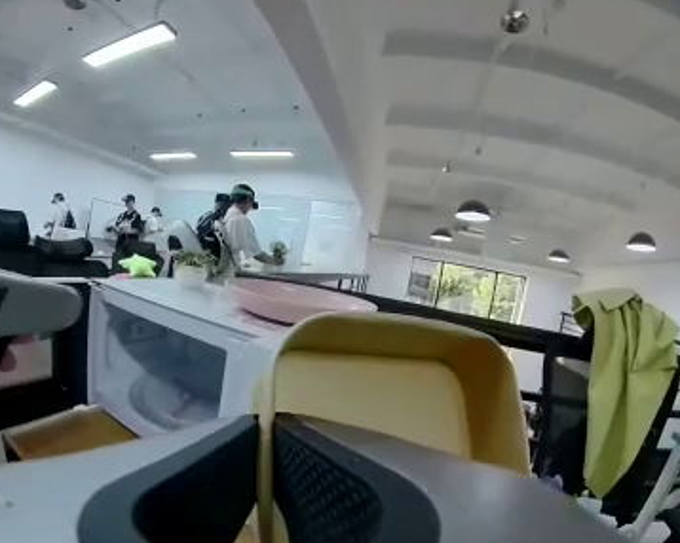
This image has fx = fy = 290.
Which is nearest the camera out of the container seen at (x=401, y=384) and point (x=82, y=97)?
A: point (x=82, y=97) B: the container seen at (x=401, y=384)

B

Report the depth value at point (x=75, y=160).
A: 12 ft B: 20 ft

A

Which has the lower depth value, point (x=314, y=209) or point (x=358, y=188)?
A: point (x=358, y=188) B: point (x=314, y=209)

A

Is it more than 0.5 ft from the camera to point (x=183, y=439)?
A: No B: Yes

A

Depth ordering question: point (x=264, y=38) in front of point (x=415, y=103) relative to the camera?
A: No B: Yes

B

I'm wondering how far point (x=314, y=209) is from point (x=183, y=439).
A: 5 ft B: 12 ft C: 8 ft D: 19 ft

D

